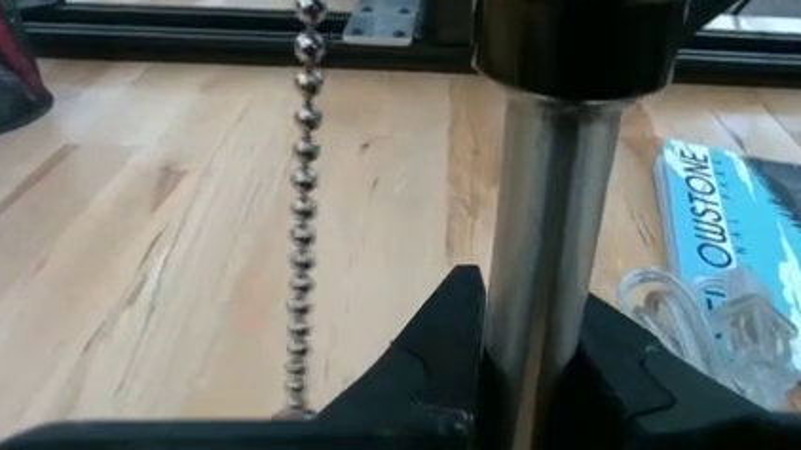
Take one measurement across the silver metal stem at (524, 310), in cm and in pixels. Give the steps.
Actual size ≈ 1.1 cm
Opposite edges: (488, 305), (581, 318)
Size in pixels = √((581 - 488)² + (318 - 305)²) = 94 px
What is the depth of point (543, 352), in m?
0.07
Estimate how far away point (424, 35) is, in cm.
45.6
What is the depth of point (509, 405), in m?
0.07
